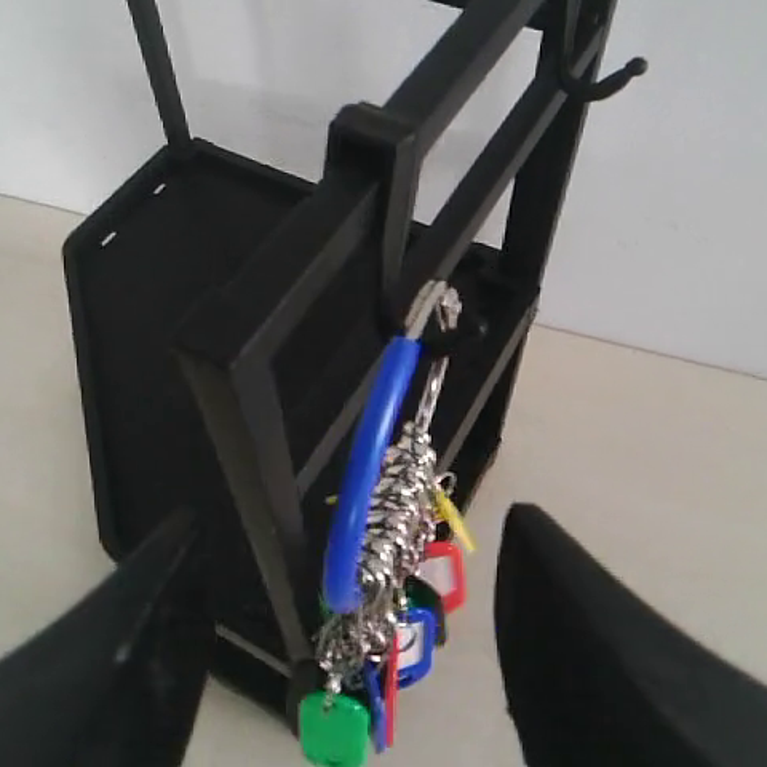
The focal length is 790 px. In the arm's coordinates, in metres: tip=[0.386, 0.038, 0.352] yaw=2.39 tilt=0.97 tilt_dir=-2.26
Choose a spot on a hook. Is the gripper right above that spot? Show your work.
Hook: pixel (397, 272)
Going straight down, the gripper lands at: (392, 734)
Error right in the picture ≈ 0.006 m
Error up in the picture ≈ 0.075 m
Picture right, in the arm's axes = (cos(yaw), sin(yaw)) = (cos(2.39), sin(2.39)) = (-0.731, 0.683)
Picture up, in the arm's axes = (-sin(yaw), cos(yaw)) = (-0.683, -0.731)
Move = error right × picture right + error up × picture up = 0.006 × (-0.731, 0.683) + 0.075 × (-0.683, -0.731) = (-0.056, -0.051) m
Target = tip + move = (0.386, 0.038) + (-0.056, -0.051) = (0.330, -0.013) m
Length of the move = √((-0.056)² + (-0.051)²) = 0.076 m
Lined up (within 0.02 m)? 0.076 ≥ 0.02, so no
